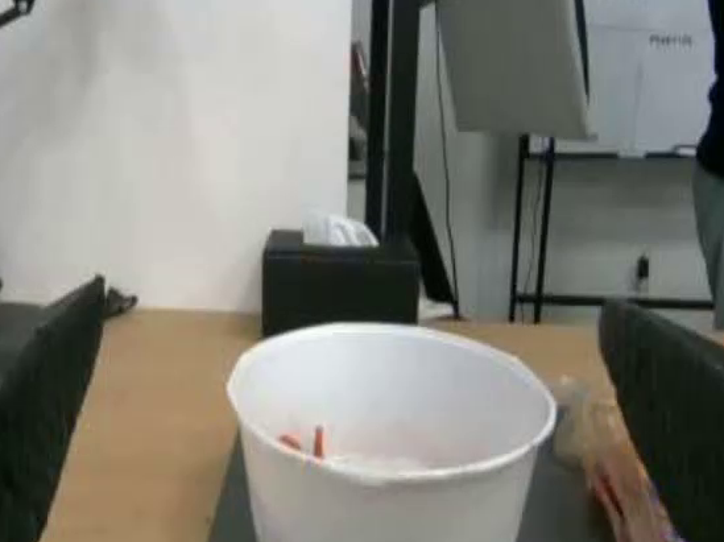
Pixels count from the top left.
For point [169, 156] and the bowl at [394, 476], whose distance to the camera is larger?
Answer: point [169, 156]
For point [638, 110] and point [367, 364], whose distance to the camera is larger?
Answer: point [638, 110]
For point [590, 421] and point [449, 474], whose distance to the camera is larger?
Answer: point [590, 421]
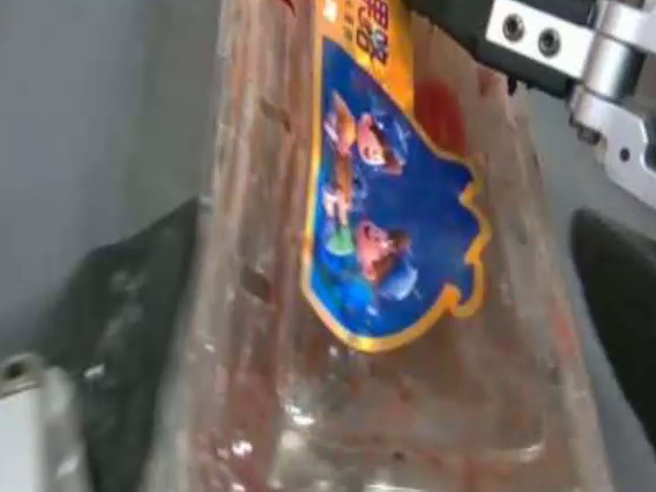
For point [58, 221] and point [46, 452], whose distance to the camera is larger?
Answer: point [58, 221]
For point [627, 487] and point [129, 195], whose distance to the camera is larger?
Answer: point [627, 487]
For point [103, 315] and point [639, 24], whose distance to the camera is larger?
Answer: point [639, 24]
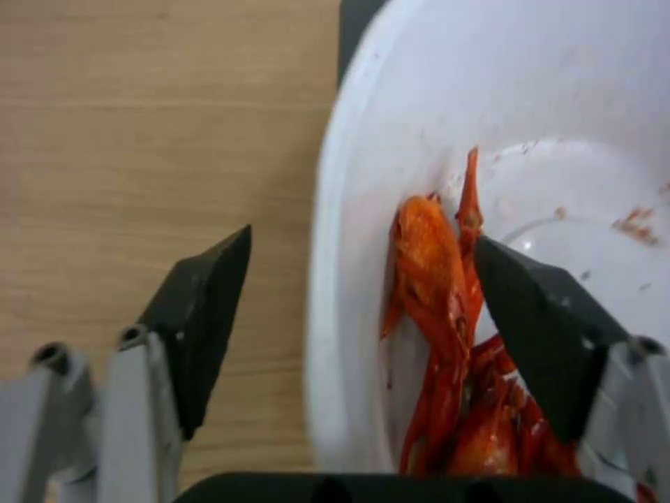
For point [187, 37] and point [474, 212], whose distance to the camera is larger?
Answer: point [187, 37]
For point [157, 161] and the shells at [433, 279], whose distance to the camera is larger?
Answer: point [157, 161]
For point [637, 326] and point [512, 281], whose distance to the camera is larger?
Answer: point [637, 326]
